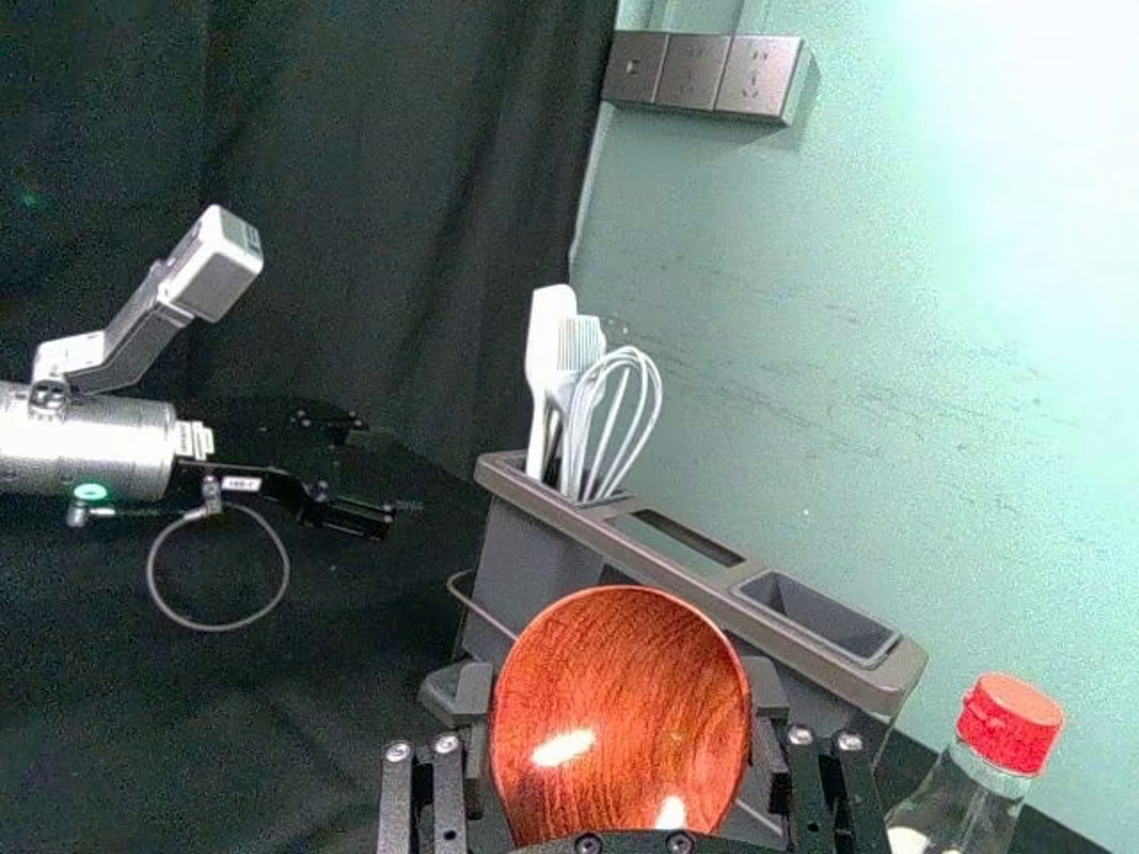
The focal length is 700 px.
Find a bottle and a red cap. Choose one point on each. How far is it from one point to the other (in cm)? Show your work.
Bottle: at (963, 810), depth ≈ 26.0 cm
Red cap: at (1009, 721), depth ≈ 24.6 cm
Offset across the image ≈ 4.0 cm
Depth offset = 26.0 - 24.6 = 1.4 cm
Distance = √(offset across the image² + depth offset²) = √(4.0² + 1.4²) = 4.2 cm
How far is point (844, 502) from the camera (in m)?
0.812
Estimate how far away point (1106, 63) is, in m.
0.645
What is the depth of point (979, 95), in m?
0.704
